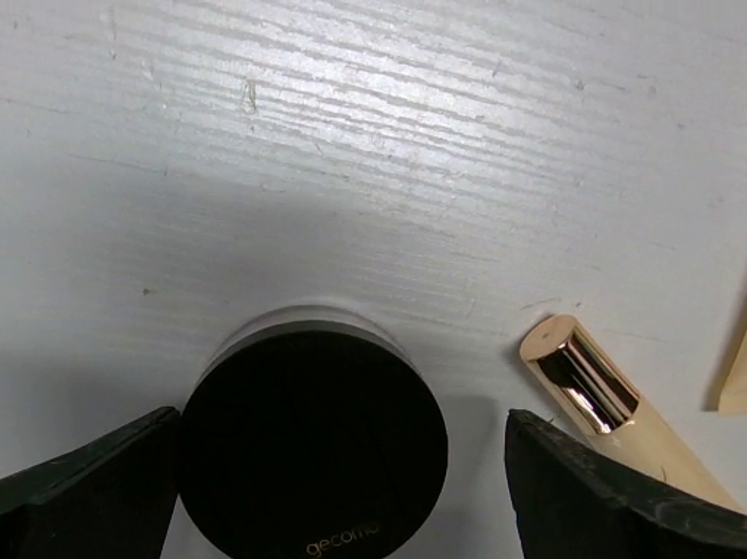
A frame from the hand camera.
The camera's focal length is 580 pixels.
Putting the gold-capped tan stick at (595, 388) and the round black compact at (313, 448) in a lunchbox without changing their sideways order in the image, on which side does the gold-capped tan stick at (595, 388) end up: left or right?

right

If the gold-capped tan stick at (595, 388) and the round black compact at (313, 448) were accidentally swapped, on which side of the round black compact at (313, 448) would the gold-capped tan stick at (595, 388) then be, left or right?

left

